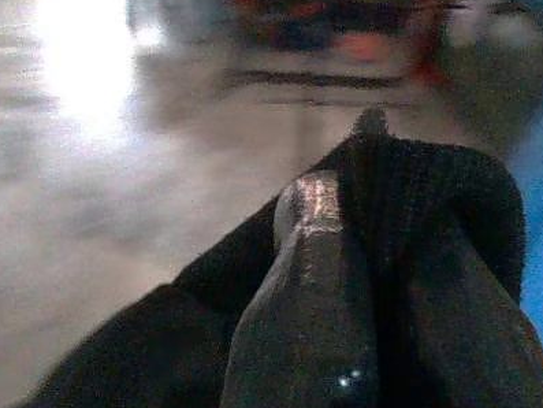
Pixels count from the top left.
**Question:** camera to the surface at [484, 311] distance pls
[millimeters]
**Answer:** 60 millimeters

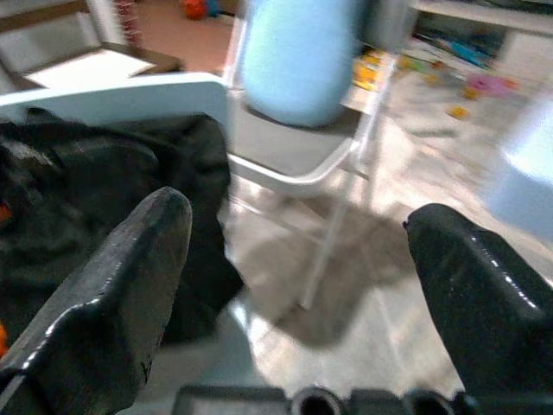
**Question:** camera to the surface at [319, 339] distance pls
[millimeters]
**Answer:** 887 millimeters

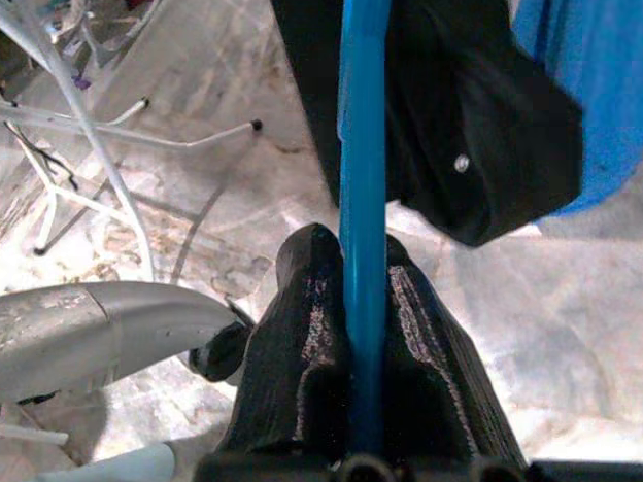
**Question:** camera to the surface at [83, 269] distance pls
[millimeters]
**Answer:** 1204 millimeters

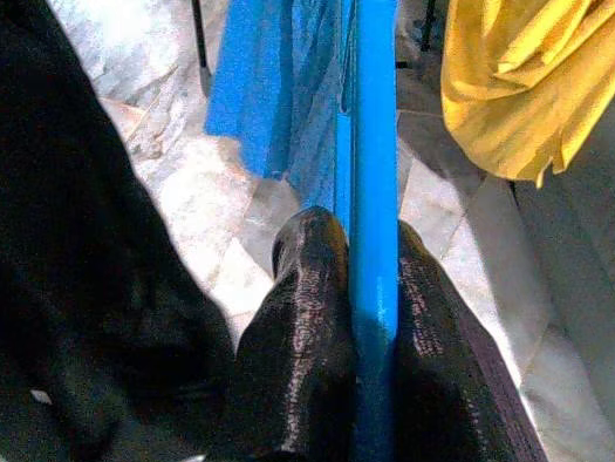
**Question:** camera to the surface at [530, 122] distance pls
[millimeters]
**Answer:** 709 millimeters

